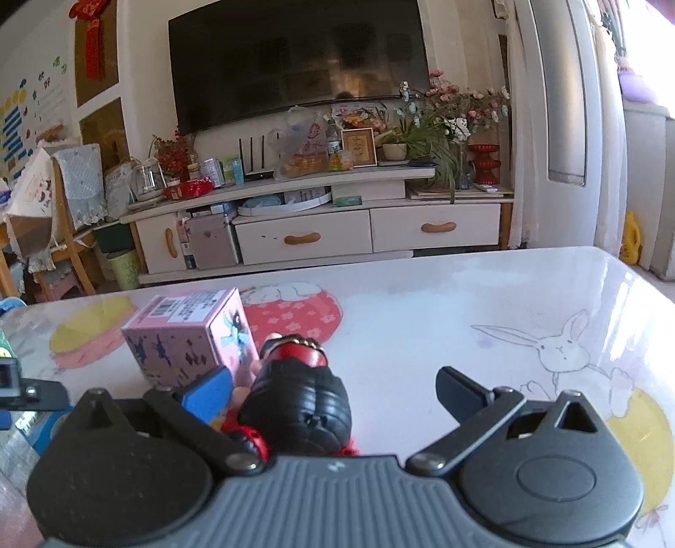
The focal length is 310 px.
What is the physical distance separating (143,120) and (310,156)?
930 mm

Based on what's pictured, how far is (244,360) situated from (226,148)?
1.31 metres

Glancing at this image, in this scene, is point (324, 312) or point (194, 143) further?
point (194, 143)

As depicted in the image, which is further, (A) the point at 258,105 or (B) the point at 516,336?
(A) the point at 258,105

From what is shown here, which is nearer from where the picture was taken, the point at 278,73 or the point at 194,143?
the point at 278,73

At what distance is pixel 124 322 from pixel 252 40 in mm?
1270

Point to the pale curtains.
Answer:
(608, 126)

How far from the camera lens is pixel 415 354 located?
0.661 feet

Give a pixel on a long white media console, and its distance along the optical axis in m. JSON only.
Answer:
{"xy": [320, 227], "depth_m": 1.087}

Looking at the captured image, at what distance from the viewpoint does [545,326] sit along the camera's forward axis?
203mm

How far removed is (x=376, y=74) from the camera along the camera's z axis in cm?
101.3

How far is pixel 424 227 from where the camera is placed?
1.06m

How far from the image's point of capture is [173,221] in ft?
3.63

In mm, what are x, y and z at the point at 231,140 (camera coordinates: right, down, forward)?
(-455, -678, 1193)

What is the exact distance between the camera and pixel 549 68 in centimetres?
67.4

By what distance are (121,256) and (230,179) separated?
0.64m

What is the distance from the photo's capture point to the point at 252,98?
3.518ft

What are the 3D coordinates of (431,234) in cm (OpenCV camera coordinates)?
(34.2, -22.1, 107.5)

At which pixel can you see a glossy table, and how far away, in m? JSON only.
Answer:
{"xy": [464, 295], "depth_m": 0.258}

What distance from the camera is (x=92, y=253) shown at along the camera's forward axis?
128.8 cm
